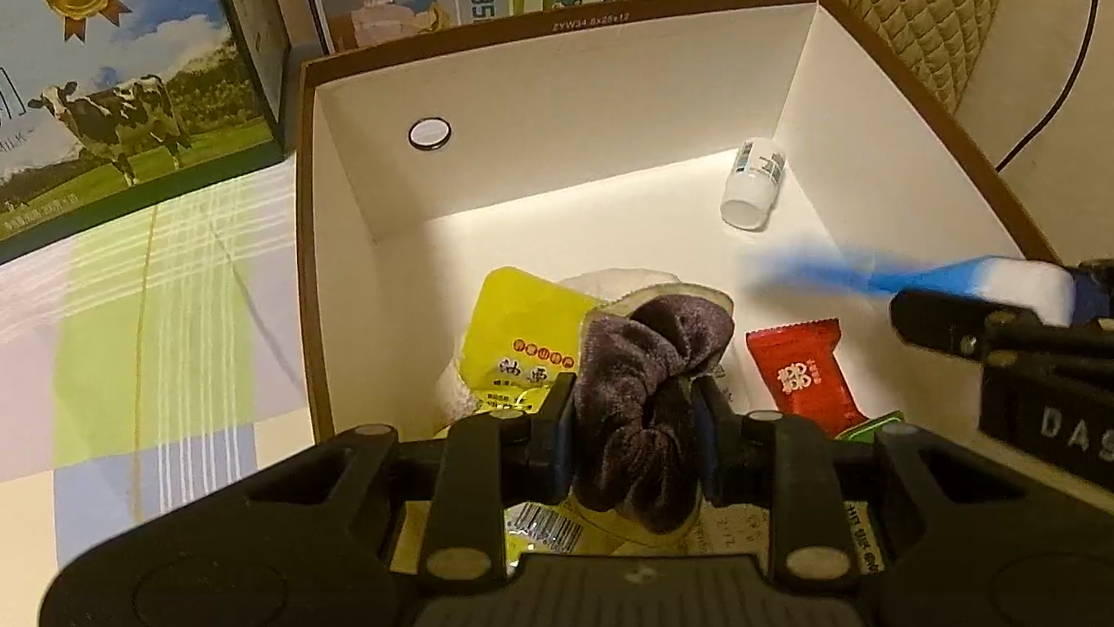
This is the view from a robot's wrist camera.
Excluding the object nearer the right edge of the view, which one remains, the red sweet wrapper or the cow? -> The cow
Which way would a fan aimed from the cow at the purple velvet scrunchie push the air, right or left as seen by the camera? -> Right
Treated as a south-up map, would the yellow packet at pixel x=517, y=326 lie to the north of the small white bottle at pixel x=753, y=183? -> Yes
Would the lens need a longer focus distance for the cow than for the purple velvet scrunchie? -> Yes
Facing the lens head-on, would the red sweet wrapper be off to your left or right? -> Left
A scan reads the image's pixels row by row starting from the bottom. Which does it reach first, the small white bottle at pixel x=753, y=183 or the red sweet wrapper? -> The red sweet wrapper
